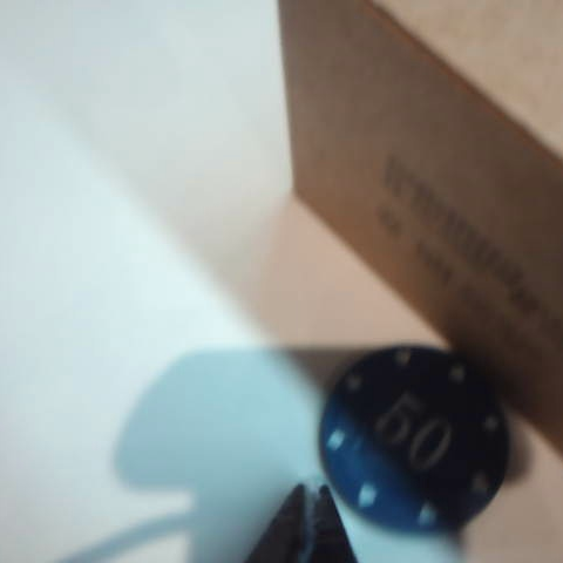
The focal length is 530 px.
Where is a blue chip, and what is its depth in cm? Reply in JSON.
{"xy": [415, 431], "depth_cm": 10.6}
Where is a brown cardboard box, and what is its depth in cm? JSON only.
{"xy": [548, 233], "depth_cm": 6.8}
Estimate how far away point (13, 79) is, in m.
0.134
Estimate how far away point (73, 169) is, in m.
0.126
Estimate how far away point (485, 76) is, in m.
0.061
